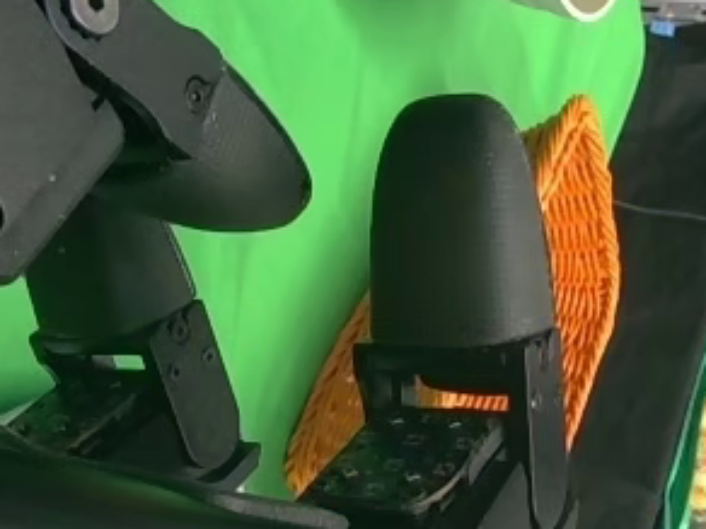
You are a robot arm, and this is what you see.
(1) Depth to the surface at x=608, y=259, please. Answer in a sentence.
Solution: The surface at x=608, y=259 appears at a camera distance of 0.600m.
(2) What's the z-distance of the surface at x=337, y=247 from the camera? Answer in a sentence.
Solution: Relative to the camera, the surface at x=337, y=247 sits at a depth of 0.461m.
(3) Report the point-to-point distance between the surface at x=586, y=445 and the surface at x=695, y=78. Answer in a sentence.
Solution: Going straight from the surface at x=586, y=445 to the surface at x=695, y=78 covers 0.528m.
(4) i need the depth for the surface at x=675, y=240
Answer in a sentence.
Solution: Measured from the camera, the surface at x=675, y=240 is 1.099m away.
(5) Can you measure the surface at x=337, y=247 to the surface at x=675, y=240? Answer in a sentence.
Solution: The 3D distance between the surface at x=337, y=247 and the surface at x=675, y=240 comes to 0.748m.
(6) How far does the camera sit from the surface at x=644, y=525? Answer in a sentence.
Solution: The surface at x=644, y=525 sits 0.918m from the camera.
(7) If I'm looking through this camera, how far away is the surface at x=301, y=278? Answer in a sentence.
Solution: The camera is separated from the surface at x=301, y=278 by 0.438m.
